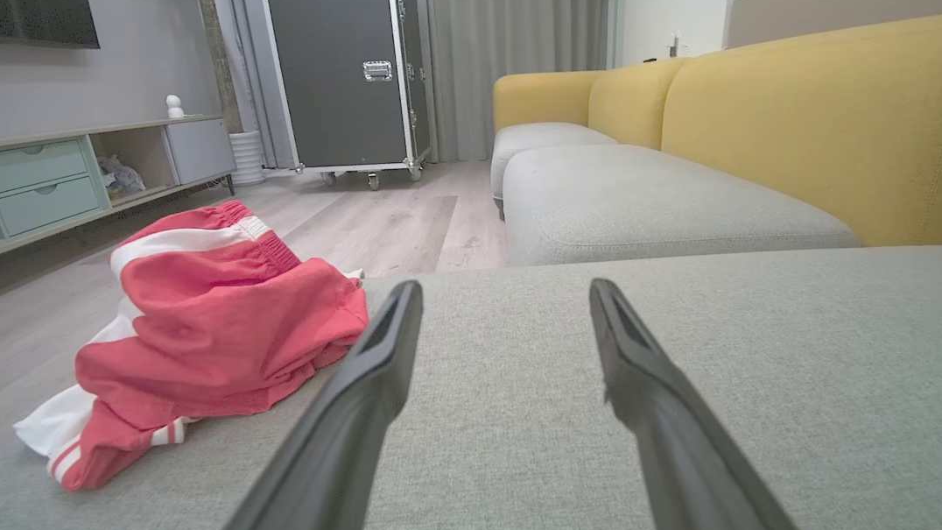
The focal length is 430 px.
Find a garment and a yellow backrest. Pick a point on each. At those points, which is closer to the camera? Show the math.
Garment: pixel (241, 315), depth ~ 24.8 cm
Yellow backrest: pixel (890, 120), depth ~ 69.2 cm
Comparison: 24.8 < 69.2
Closer: garment
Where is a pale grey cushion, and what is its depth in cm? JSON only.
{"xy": [606, 201], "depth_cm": 80.2}
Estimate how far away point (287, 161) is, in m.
3.604
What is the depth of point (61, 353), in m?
1.046
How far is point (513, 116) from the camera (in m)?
2.872
